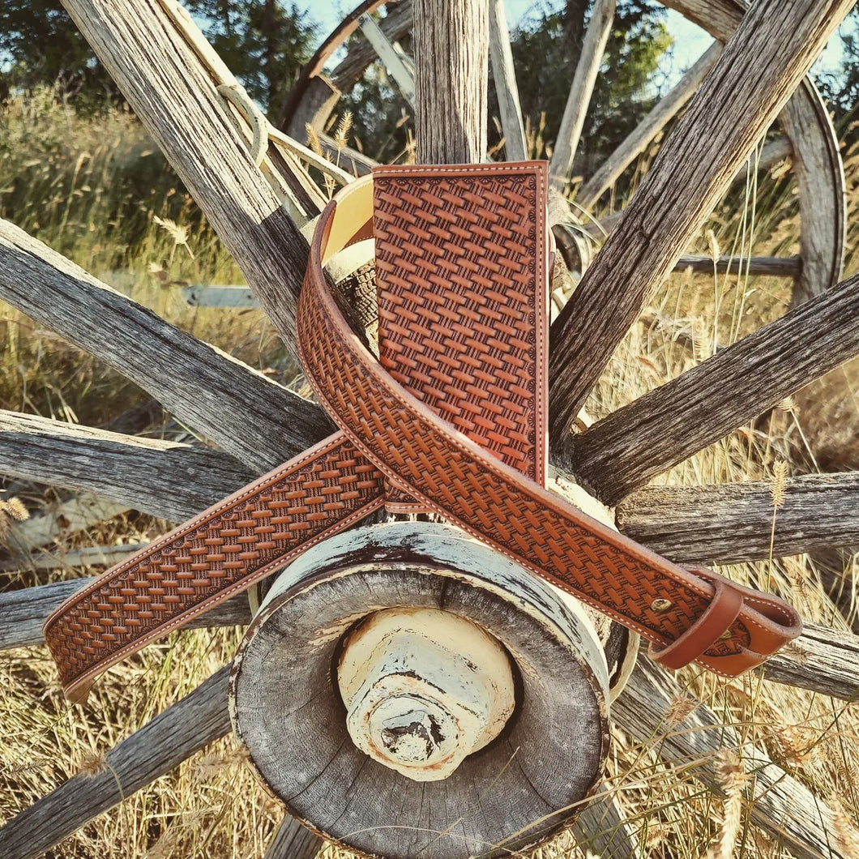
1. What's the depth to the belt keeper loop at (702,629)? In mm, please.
646 mm
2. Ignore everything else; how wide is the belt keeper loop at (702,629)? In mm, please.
14 mm
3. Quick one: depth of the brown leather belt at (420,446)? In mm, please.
645 mm
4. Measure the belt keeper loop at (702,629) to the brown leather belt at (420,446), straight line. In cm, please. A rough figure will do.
16 cm
